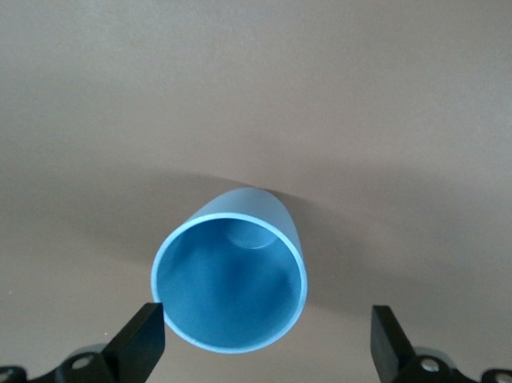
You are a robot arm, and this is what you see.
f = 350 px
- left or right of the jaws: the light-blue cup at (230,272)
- Left.
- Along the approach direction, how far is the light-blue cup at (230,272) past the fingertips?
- 91 millimetres.
